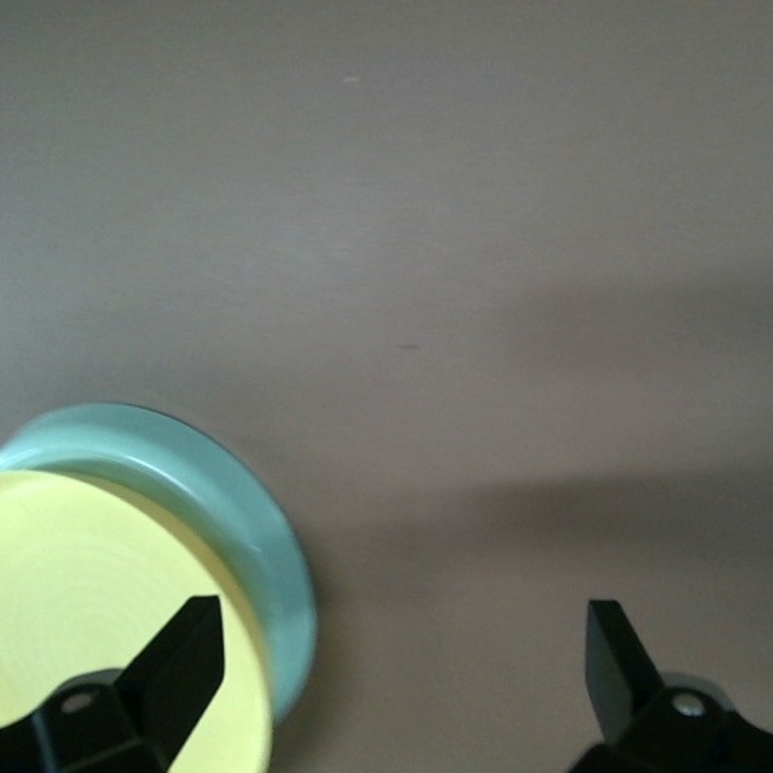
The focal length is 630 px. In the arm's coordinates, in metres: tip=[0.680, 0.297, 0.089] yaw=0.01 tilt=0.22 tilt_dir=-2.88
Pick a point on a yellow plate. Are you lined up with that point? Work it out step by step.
Yellow plate: at (60, 572)
Spot straight below the gripper: (472, 500)
Offset right in the picture ~ -0.168 m
Offset up in the picture ~ -0.031 m
Picture right, in the arm's axes = (cos(yaw), sin(yaw)) = (cos(0.01), sin(0.01)) = (1.000, 0.010)
Picture up, in the arm's axes = (-sin(yaw), cos(yaw)) = (-0.010, 1.000)
Move = offset right * picture right + offset up * picture up = -0.168 * (1.000, 0.010) + (-0.031) * (-0.010, 1.000) = (-0.168, -0.033) m
Target = tip + move = (0.680, 0.297) + (-0.168, -0.033) = (0.512, 0.264) m
Length of the move = sqrt((-0.168)**2 + (-0.033)**2) = 0.171 m
Lined up (within 0.02 m)? 0.171 >= 0.02, so no
